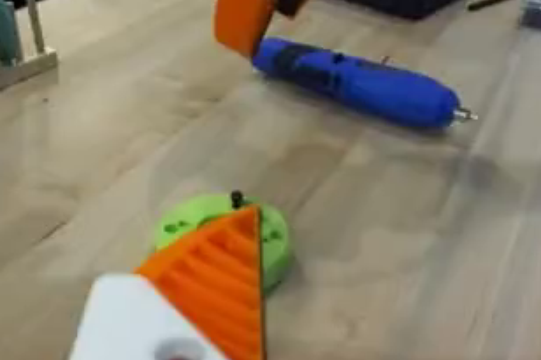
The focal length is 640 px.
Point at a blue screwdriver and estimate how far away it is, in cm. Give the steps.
Location: (390, 92)
Edges: (357, 110), (373, 62)
Apparent size = sqrt((373 - 357)^2 + (110 - 62)^2) = 51 px
Physical size ≈ 4.6 cm
Depth = focal length * physical size / apparent size = 640 * 4.6 / 51 = 57.7 cm
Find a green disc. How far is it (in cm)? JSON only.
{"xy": [276, 241], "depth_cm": 40.9}
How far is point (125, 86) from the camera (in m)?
0.62
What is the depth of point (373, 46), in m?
0.73
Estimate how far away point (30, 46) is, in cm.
66.9
